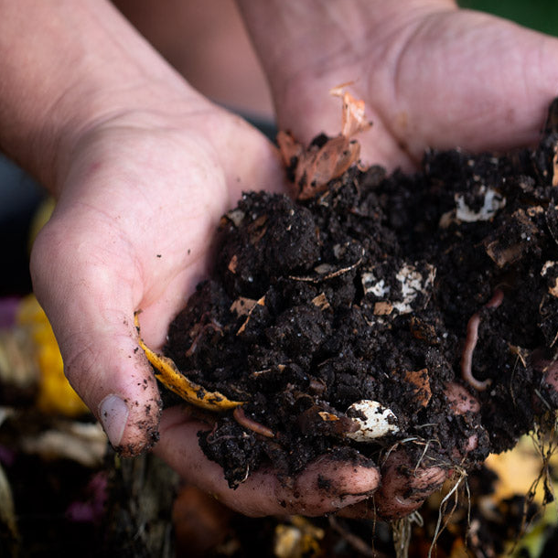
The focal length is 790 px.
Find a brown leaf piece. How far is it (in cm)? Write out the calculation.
Location: (323, 151)
Opposite edges: (295, 185), (364, 102)
Apparent size = √((364 - 295)² + (185 - 102)²) = 108 px
Actual size ≈ 4.1 cm
Depth = focal length · actual size / apparent size = 790 · 4.1 / 108 = 30.0 cm
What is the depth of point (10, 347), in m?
0.38
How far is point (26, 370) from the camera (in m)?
0.37
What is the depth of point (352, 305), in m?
0.27
